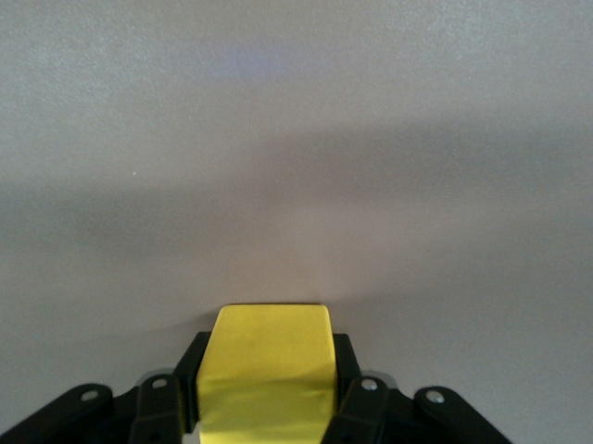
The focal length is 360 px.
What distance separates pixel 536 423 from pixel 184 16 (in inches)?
10.44

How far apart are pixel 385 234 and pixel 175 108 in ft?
0.337

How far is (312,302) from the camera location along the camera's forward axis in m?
0.169

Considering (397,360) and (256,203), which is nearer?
(256,203)

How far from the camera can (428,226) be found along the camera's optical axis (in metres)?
0.160

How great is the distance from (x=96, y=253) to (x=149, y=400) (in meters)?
0.078

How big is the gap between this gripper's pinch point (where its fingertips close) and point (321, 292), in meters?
0.035

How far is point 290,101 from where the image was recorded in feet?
0.464

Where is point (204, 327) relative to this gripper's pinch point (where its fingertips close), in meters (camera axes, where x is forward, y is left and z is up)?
(0.006, 0.034, 0.010)

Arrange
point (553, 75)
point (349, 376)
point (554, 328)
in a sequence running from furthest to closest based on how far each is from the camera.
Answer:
point (554, 328), point (553, 75), point (349, 376)

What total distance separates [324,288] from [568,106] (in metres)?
0.128

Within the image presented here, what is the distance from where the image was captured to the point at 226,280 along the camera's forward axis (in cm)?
16.4

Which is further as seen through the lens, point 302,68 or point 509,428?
point 509,428

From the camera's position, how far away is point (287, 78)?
139 mm

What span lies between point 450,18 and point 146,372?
0.677 feet

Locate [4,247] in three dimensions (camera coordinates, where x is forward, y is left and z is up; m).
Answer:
(0.154, 0.128, -0.010)

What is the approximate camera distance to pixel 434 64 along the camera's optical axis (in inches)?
5.50

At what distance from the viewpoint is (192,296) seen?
165mm

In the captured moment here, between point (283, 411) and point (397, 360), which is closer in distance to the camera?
point (283, 411)

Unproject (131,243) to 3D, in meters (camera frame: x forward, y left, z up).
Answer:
(0.156, 0.073, -0.009)

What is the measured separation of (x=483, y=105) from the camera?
145mm

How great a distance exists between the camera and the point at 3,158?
14.3cm

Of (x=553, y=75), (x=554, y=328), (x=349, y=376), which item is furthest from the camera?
(x=554, y=328)

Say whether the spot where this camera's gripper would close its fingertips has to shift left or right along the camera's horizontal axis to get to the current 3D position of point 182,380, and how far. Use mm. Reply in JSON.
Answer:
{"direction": "left", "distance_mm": 29}

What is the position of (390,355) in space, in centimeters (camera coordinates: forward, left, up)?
(18.0, -4.6, -6.7)

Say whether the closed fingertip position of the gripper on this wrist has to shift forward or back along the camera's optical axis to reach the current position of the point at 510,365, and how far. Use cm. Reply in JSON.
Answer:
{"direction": "forward", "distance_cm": 2.2}

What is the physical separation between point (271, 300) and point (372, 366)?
0.064m
